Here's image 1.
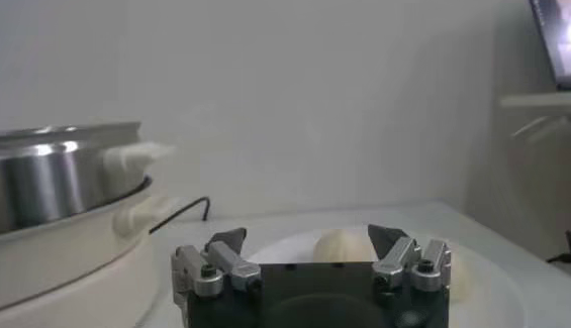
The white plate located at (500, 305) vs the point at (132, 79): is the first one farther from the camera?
No.
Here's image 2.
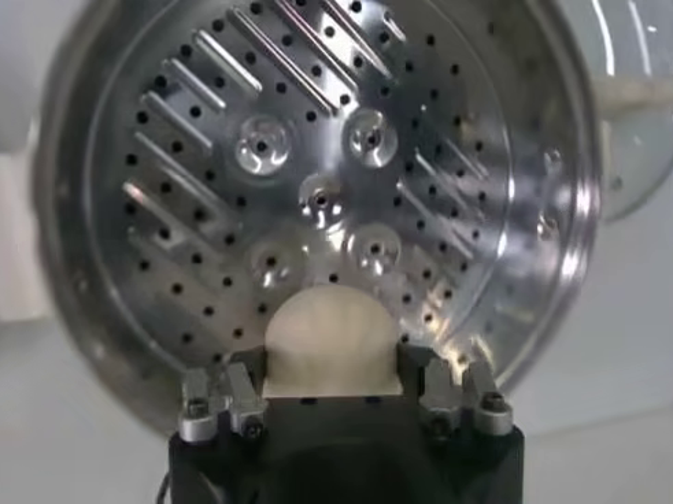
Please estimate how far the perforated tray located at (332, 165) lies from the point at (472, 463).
20.4 cm.
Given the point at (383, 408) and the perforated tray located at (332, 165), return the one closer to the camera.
The point at (383, 408).
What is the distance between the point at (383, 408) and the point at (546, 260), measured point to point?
17.6 cm.
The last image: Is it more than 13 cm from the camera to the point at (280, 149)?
Yes.
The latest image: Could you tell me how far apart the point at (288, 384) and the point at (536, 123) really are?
22.3 cm.
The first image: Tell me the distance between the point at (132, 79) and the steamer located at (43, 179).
45.9 cm.
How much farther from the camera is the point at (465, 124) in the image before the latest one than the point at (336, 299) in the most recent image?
44.1 cm.
